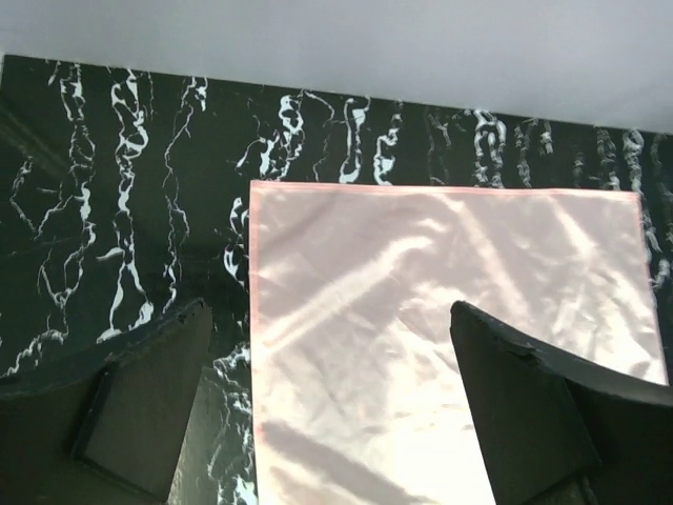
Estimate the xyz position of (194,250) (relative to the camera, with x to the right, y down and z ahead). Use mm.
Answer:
(-138, -5, 391)

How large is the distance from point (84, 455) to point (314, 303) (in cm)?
33.7

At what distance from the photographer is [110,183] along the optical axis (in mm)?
384

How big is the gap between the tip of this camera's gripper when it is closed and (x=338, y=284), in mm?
267

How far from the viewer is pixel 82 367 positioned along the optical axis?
8.1 centimetres

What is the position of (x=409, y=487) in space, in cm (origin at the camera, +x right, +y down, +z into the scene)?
(7.0, 22.7, 39.9)

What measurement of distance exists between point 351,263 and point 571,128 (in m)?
0.342

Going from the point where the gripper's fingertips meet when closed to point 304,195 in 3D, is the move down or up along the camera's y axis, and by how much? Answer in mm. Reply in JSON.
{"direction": "up", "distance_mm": 82}

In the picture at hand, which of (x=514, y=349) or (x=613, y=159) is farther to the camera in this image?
(x=613, y=159)

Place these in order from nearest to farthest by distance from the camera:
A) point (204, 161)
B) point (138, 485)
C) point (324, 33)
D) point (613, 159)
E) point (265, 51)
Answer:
point (138, 485)
point (324, 33)
point (265, 51)
point (204, 161)
point (613, 159)

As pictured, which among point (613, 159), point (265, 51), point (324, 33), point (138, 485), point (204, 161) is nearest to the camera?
point (138, 485)

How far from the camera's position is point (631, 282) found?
495 millimetres

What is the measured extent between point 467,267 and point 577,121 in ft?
0.836

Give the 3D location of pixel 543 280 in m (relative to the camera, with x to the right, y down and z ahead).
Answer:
(0.235, 0.027, 0.468)

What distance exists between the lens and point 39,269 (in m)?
0.360

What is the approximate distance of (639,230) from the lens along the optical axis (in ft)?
1.677

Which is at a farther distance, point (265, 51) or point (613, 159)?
point (613, 159)

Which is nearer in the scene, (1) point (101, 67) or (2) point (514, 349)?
(2) point (514, 349)

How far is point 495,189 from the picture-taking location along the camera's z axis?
473 mm

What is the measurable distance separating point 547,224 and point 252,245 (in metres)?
0.341

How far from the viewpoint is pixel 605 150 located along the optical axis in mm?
521

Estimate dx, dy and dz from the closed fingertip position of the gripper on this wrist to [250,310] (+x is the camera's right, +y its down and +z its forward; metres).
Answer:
(-0.082, 0.033, 0.245)

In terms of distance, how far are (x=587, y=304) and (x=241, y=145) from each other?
0.430 metres

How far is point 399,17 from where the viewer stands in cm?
33.7

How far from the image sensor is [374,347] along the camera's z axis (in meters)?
0.414

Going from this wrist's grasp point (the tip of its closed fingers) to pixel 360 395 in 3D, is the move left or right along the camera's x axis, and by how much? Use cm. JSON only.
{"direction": "right", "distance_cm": 2.4}

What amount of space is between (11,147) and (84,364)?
0.397 m
